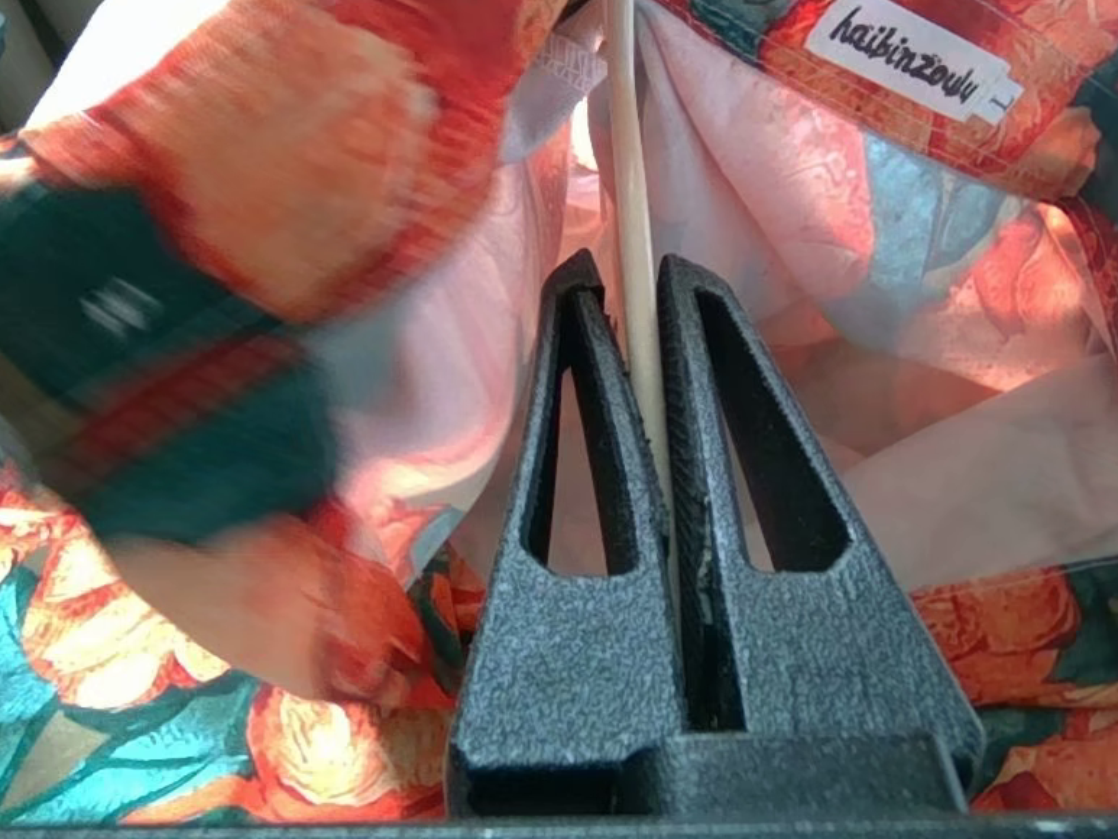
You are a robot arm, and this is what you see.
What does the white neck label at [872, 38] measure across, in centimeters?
1.2 cm
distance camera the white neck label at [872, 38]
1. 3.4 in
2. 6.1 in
2
